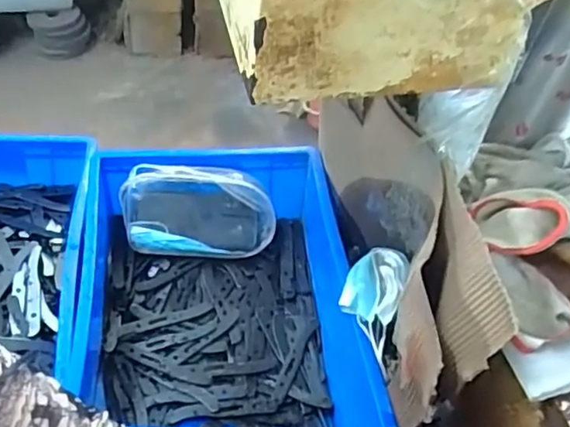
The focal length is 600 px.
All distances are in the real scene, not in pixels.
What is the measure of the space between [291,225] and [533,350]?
0.444 meters

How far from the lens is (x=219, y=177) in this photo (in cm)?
77.0

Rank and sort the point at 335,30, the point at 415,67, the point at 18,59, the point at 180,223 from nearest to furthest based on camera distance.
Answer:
1. the point at 335,30
2. the point at 415,67
3. the point at 180,223
4. the point at 18,59

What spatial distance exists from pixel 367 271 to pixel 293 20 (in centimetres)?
31.9

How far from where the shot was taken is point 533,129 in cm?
57.7

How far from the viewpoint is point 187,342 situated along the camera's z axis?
71.2 centimetres

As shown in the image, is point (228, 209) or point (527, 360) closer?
point (527, 360)

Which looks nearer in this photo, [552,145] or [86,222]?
[552,145]

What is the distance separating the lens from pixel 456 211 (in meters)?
0.512

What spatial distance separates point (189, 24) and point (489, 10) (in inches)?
76.88

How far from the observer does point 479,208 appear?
544 mm

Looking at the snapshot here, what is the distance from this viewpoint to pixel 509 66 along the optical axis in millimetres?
469

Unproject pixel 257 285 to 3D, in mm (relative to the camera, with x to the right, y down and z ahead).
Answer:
(-40, 95, 800)

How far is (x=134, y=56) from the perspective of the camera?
228.0cm

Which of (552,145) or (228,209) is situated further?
(228,209)

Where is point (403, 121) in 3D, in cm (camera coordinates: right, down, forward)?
(10.8, -8.7, 59.1)

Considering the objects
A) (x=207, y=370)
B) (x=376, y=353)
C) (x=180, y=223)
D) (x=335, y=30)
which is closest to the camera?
(x=335, y=30)

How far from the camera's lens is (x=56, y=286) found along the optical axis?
70.1 cm

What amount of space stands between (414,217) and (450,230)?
103mm

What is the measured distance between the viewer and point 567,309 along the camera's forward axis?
18.32 inches

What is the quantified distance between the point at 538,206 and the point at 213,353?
391 mm

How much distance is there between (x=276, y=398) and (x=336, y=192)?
276 millimetres

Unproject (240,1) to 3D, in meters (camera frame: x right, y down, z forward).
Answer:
(-0.036, -0.162, 0.458)
